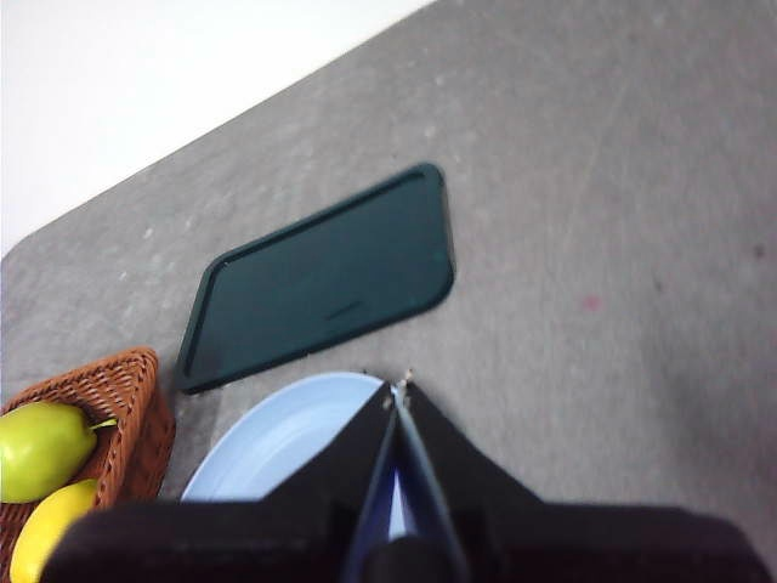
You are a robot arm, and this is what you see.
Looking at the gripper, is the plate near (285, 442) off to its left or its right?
Left!

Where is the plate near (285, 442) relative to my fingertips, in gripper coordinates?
7.9 cm to the left, 16.8 cm down, 21.6 cm forward

